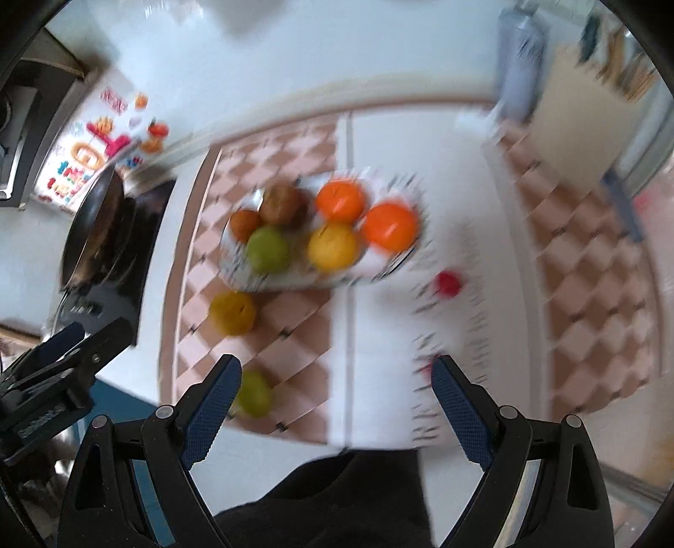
[request] Find the real distance, not the image one, between pixel 460,453 and pixel 229,137. Roughly is fine.
[reply] approximately 1.32 m
[request] Find the real distance, not the image one, between pixel 445,321 and pixel 235,481. Roughly is fine.
[reply] approximately 1.41 m
[request] Find the real distance, not the image one, between pixel 310,67 and pixel 353,138. Roughly is fine.
[reply] approximately 0.17 m
[request] What is the depth value of pixel 353,138? Roughly is fine.
[reply] approximately 0.39 m
